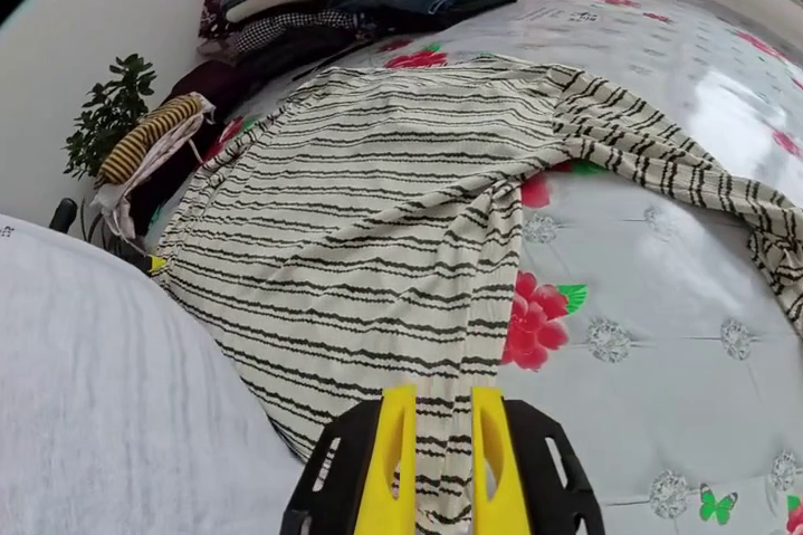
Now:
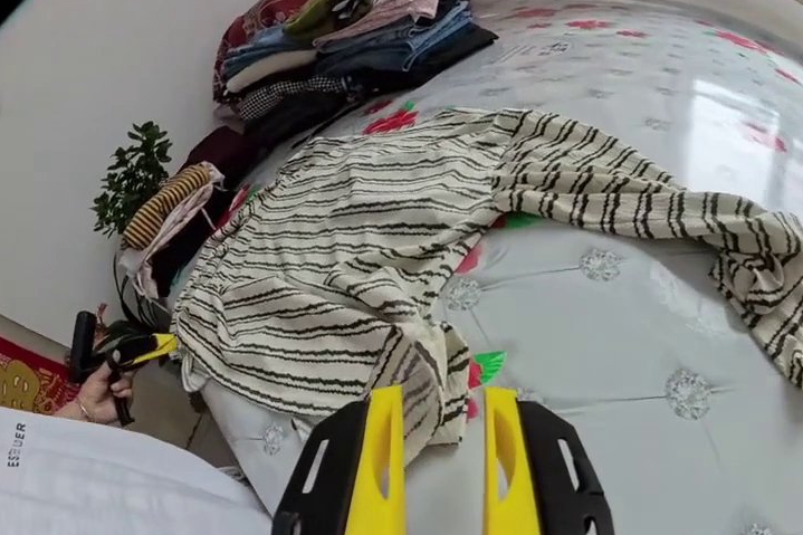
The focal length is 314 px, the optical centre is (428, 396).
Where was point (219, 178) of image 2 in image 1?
[210, 108]
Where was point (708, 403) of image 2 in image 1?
[750, 348]
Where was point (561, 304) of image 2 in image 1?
[632, 249]
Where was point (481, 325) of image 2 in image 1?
[562, 259]
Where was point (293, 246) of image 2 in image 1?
[314, 170]
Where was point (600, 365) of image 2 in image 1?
[669, 307]
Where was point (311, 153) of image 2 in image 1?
[324, 82]
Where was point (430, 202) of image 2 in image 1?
[495, 136]
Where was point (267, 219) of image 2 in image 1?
[275, 144]
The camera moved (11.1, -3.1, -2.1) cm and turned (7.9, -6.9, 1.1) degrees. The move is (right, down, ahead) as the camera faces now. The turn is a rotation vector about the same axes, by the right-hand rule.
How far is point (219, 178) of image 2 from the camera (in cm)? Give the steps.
Match in image 1: (210, 108)
Lens distortion: too large to triangulate
Depth ≈ 79.6 cm
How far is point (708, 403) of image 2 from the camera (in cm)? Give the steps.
Match in image 1: (750, 348)
Lens distortion: too large to triangulate
Depth ≈ 19.6 cm
